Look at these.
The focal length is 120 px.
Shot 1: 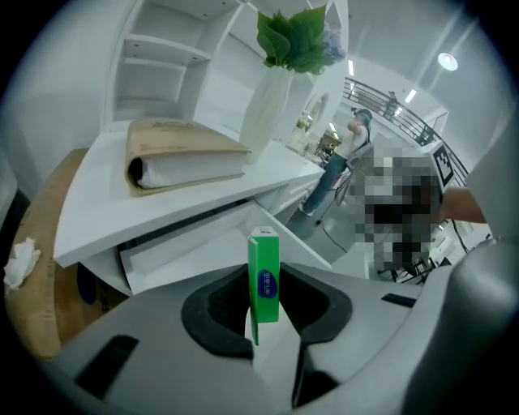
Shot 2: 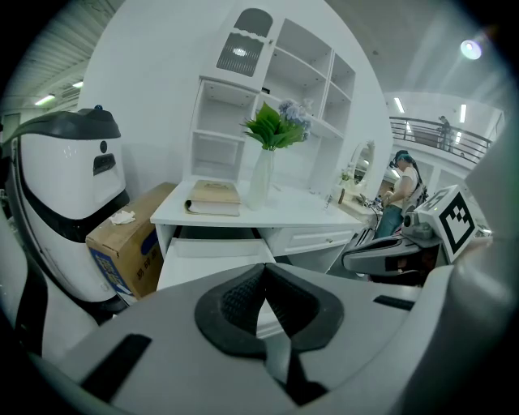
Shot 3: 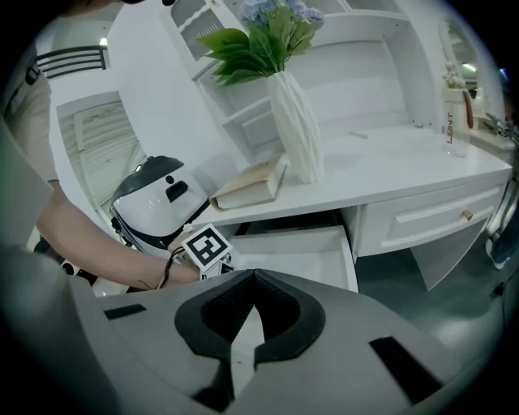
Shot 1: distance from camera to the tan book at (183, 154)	0.110 metres
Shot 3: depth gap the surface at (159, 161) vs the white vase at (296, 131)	0.404 metres
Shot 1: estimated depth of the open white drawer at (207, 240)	0.287 metres
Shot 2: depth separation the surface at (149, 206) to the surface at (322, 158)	0.580 metres
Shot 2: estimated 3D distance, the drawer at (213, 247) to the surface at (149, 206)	0.324 metres
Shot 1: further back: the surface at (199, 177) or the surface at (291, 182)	the surface at (291, 182)
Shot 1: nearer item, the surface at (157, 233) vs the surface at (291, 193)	the surface at (157, 233)
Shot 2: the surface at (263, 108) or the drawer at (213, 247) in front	the surface at (263, 108)
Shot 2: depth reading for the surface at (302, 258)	1.063 metres
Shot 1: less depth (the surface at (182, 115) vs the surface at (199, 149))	the surface at (199, 149)
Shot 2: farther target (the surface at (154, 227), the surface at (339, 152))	the surface at (339, 152)
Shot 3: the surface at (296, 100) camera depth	0.155 metres
